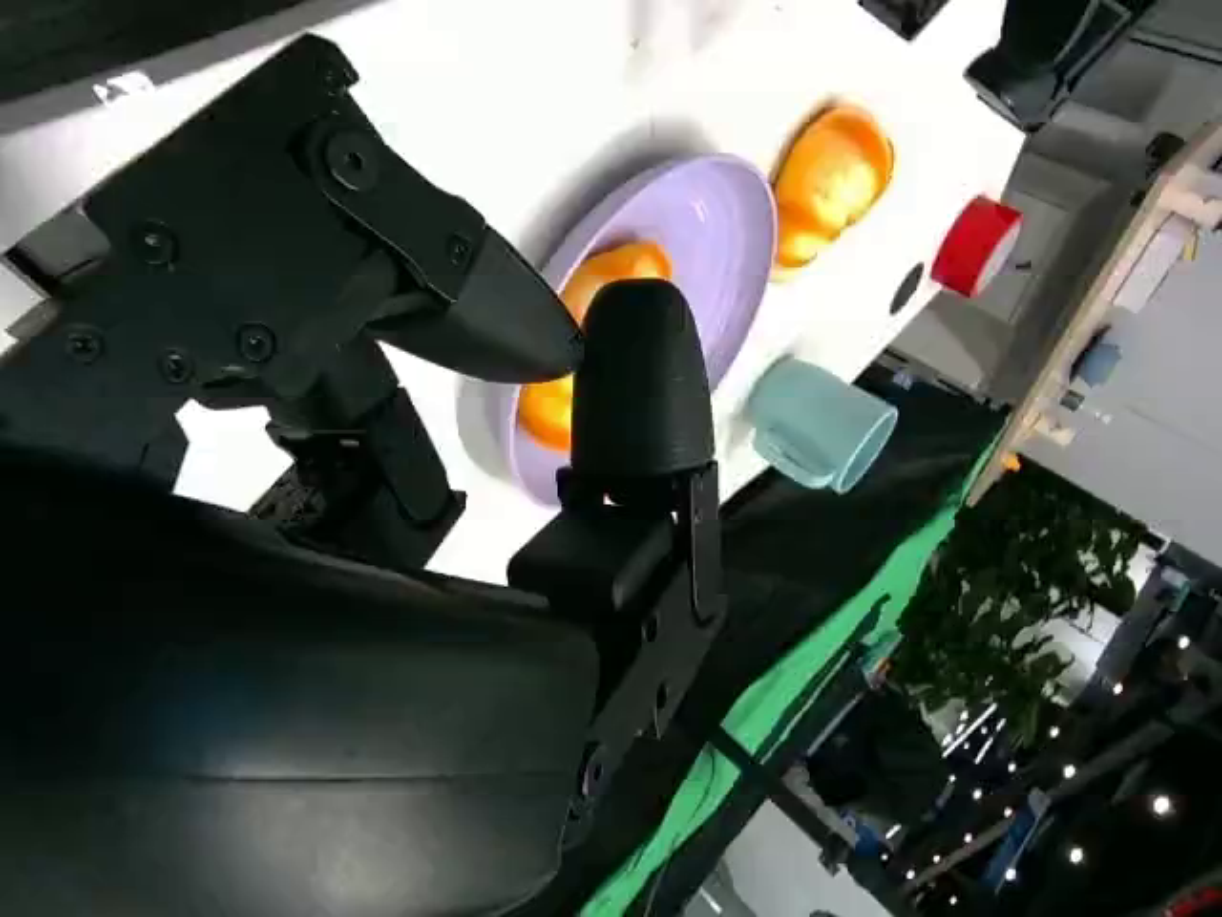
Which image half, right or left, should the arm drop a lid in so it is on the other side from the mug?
left

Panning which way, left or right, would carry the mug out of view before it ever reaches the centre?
left

